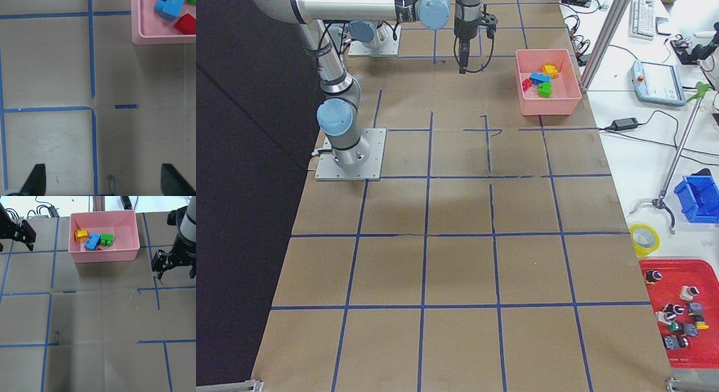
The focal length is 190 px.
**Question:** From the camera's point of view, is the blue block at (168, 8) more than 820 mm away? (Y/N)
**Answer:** N

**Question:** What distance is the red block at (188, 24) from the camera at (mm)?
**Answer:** 461 mm

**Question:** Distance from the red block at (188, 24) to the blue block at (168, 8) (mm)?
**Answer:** 61 mm

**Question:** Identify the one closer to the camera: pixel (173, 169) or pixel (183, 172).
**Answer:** pixel (173, 169)

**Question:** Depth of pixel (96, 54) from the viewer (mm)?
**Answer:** 490 mm

